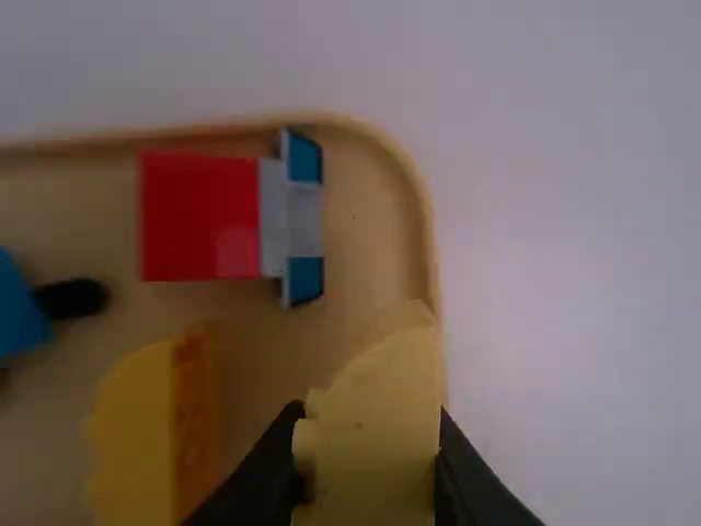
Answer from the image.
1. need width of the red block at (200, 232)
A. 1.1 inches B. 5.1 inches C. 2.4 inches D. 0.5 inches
A.
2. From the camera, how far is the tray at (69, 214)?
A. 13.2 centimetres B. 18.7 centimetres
A.
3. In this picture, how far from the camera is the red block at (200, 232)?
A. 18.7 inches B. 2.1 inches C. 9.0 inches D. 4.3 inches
D.
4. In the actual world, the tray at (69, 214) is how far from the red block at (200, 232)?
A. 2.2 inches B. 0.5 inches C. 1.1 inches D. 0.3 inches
A.
